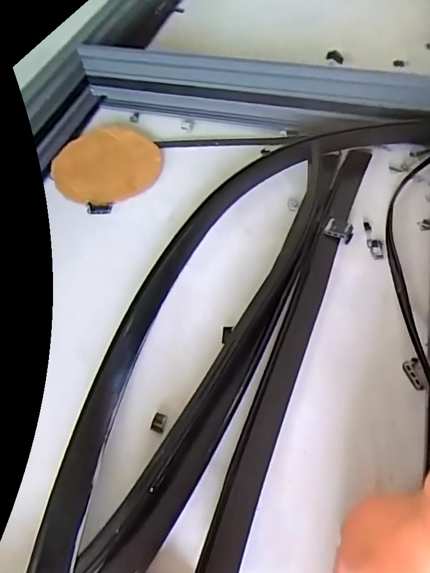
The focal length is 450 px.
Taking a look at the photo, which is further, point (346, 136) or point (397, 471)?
point (346, 136)

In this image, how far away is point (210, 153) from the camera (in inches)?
25.58

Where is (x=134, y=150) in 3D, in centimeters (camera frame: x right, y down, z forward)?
(-11.6, -19.8, 65.6)

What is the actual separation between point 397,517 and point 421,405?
144mm

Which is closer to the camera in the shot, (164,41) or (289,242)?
(289,242)

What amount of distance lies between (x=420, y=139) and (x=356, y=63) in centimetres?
26.9

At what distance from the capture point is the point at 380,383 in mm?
429

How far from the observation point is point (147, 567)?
1.104 ft

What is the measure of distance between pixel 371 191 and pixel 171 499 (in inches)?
17.06

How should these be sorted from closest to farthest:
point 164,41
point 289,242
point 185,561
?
point 185,561 → point 289,242 → point 164,41

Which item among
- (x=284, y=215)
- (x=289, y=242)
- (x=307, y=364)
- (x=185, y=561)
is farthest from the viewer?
(x=284, y=215)

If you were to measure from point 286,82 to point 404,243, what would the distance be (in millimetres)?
277

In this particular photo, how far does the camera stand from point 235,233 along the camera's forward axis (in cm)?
54.6

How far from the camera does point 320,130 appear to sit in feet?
2.162

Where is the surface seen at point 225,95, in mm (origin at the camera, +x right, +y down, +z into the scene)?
(15, -286, 675)

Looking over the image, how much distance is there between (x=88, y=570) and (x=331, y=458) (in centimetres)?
21.0

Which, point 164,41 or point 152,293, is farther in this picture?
point 164,41

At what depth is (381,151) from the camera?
2.026 feet

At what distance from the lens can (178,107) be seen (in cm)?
72.2

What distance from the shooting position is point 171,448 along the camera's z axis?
37.2cm

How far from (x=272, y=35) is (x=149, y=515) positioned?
1.121 meters

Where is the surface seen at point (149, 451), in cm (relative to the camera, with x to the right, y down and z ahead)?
(-5.7, 14.4, 39.4)

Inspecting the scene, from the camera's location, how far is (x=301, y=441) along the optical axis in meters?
0.402
